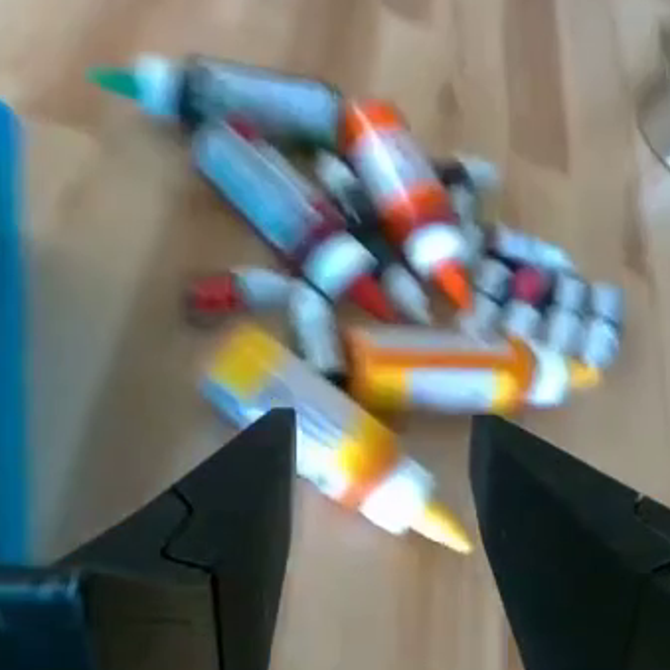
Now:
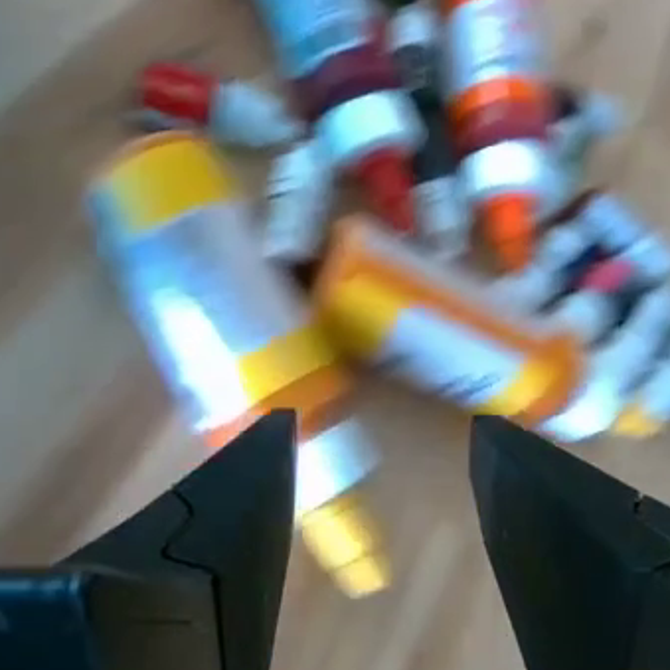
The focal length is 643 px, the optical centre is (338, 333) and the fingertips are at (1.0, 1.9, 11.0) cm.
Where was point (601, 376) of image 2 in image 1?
[550, 354]
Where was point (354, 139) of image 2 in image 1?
[333, 273]
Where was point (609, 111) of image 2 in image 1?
[485, 170]
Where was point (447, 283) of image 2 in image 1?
[431, 344]
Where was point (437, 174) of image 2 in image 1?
[393, 270]
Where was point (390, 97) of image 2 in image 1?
[344, 238]
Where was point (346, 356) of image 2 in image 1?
[386, 415]
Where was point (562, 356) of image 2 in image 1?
[519, 357]
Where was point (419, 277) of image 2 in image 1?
[413, 349]
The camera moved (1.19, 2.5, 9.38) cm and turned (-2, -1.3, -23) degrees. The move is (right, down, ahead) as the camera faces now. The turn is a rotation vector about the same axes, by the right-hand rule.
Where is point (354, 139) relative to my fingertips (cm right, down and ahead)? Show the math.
In image 1: (333, 273)
Lens distortion: small
With the camera's turn undone = (333, 273) rotated by (2, 1.3, 23) degrees = (376, 257)
Shift in y = 257 - 139 = 118 px
Pixels from centre = 257 - 333 = -76 px
Depth = (focal length * move down - pixels from centre * move ahead) / shift = (643 * 2.5 - (-76) * 9.38) / 118 = (1607.5 - (-712.88)) / 118 = 2320.38 / 118 = 19.7 cm
Right of the camera = (x - centre x) * depth / focal length = (354 - 338) * 19.7 / 643 = 0.5 cm
Down from the camera = (y - centre y) * depth / focal length = (139 - 333) * 19.7 / 643 = -5.9 cm
From the fingertips = (right, down, depth) - fingertips = (0.5, -5.9, 19.7) - (1.0, 1.9, 11.0) = (-0.5, -7.8, 8.7) cm
If I closed now, would that point be between the fingertips? no
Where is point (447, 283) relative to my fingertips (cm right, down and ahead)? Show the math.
In image 1: (431, 344)
Lens distortion: small
With the camera's turn undone = (431, 344) rotated by (2, 1.3, 23) degrees = (438, 361)
Shift in y = 361 - 283 = 78 px
Pixels from centre = 361 - 333 = 28 px
Depth = (focal length * move down - pixels from centre * move ahead) / shift = (643 * 2.5 - 28 * 9.38) / 78 = (1607.5 - 262.64) / 78 = 1344.86 / 78 = 17.2 cm
Right of the camera = (x - centre x) * depth / focal length = (447 - 338) * 17.2 / 643 = 2.9 cm
Down from the camera = (y - centre y) * depth / focal length = (283 - 333) * 17.2 / 643 = -1.3 cm
From the fingertips = (right, down, depth) - fingertips = (2.9, -1.3, 17.2) - (1.0, 1.9, 11.0) = (1.9, -3.2, 6.2) cm
If I closed now, would that point be between the fingertips? no
